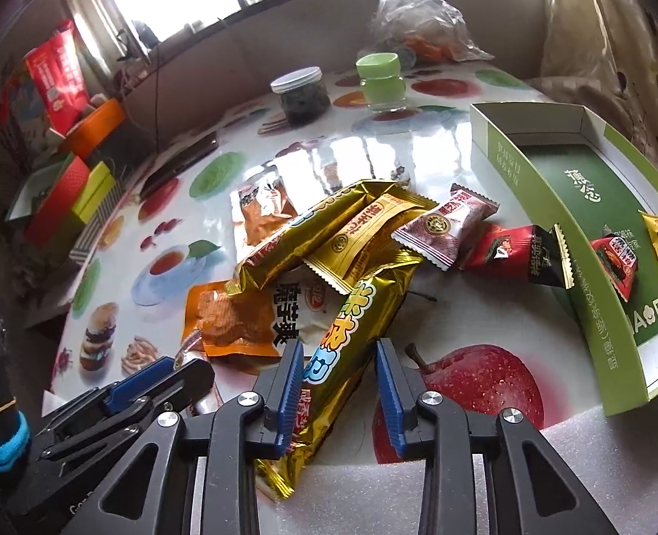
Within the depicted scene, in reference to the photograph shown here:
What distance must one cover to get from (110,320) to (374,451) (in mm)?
284

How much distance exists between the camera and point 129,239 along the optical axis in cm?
30.3

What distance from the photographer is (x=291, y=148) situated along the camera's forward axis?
279 millimetres

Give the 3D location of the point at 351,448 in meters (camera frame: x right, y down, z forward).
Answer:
(0.010, 0.084, 0.105)

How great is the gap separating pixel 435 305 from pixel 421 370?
0.115 feet

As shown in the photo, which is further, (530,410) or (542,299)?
(542,299)

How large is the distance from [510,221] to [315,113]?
28.5 centimetres

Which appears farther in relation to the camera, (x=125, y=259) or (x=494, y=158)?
(x=125, y=259)

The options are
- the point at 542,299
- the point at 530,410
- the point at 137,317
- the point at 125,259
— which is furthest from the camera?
the point at 125,259

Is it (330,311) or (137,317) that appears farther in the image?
(137,317)

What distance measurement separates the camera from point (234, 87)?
49.6 cm

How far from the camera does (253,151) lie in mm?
309

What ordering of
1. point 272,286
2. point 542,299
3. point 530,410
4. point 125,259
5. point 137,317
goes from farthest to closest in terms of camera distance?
point 125,259, point 137,317, point 272,286, point 542,299, point 530,410

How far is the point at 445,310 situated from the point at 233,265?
0.151 metres

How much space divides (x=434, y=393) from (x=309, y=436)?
2.23 inches

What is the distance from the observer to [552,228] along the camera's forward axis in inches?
4.24

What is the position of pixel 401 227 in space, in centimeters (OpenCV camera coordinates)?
(3.8, -2.1, 13.9)

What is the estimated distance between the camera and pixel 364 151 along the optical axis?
0.234 meters

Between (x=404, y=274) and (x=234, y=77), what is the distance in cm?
61.1

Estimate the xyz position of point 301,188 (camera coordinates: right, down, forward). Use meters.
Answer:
(-0.024, -0.068, 0.227)

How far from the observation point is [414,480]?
0.084 meters

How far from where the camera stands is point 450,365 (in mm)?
114

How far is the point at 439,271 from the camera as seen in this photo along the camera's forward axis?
0.143 metres
